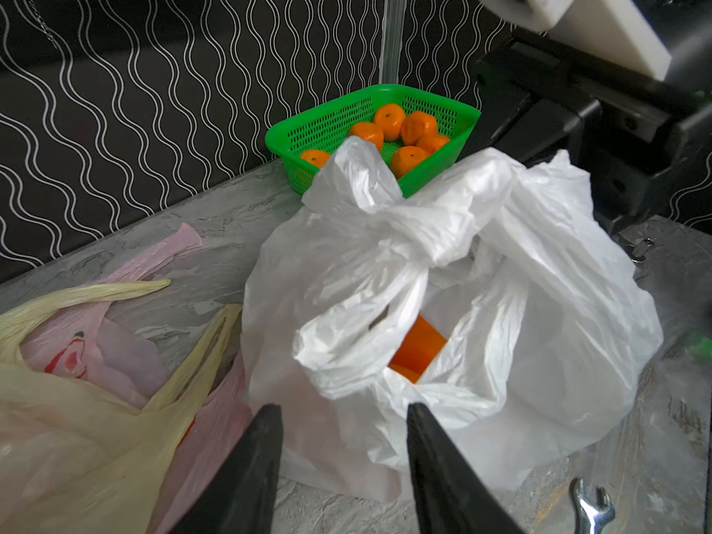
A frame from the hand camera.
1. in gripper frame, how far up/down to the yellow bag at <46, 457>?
Down by 14.8 cm.
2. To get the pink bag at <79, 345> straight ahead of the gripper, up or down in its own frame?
Down.
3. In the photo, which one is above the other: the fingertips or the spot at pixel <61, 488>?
The fingertips.
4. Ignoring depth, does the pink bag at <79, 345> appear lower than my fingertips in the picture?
No.
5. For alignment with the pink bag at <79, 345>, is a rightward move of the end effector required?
No.
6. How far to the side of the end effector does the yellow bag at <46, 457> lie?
Left by 23.2 cm.
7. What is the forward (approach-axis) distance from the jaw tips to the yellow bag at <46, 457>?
Roughly 7.7 cm.
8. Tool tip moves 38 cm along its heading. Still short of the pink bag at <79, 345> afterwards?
No.
